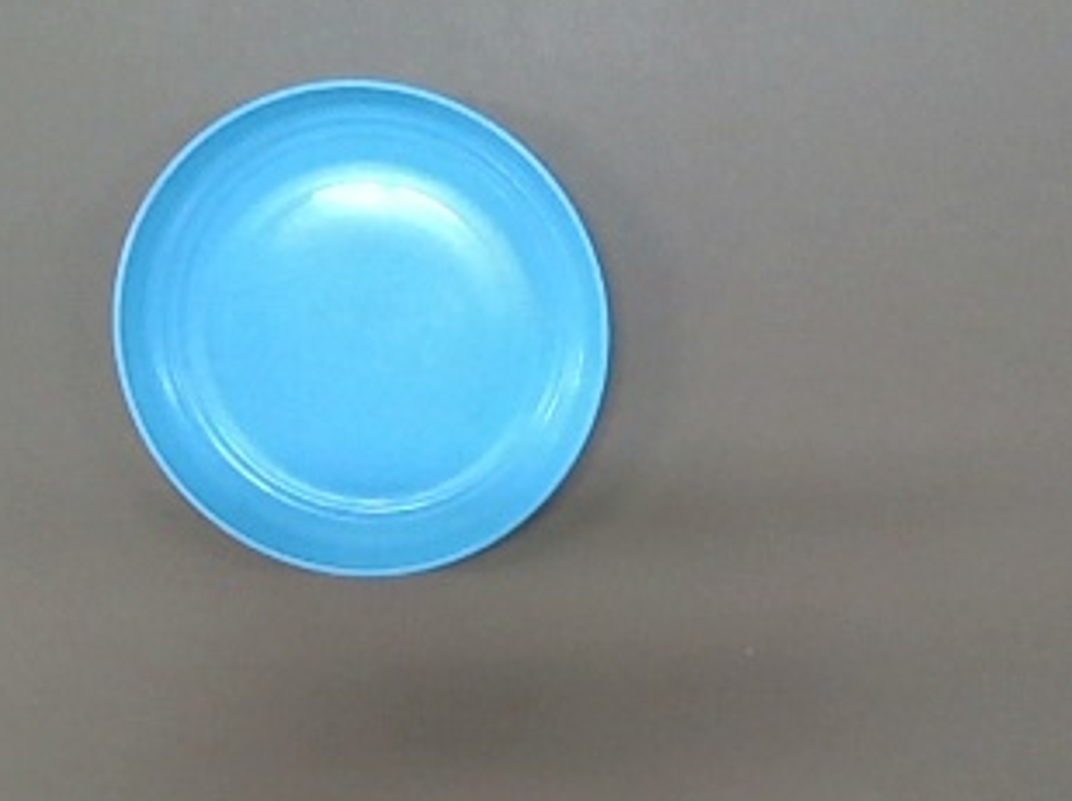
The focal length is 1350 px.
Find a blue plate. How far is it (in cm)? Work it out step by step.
Location: (355, 296)
Opposite edges: (184, 151), (537, 504)
Apparent size = sqrt((537 - 184)**2 + (504 - 151)**2) = 499 px
Real size ~ 19.6 cm
Distance from the camera = focal length * real size / apparent size = 1350 * 19.6 / 499 = 53.0 cm
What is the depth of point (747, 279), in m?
0.550
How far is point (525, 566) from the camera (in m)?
0.578
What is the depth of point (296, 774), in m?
0.601
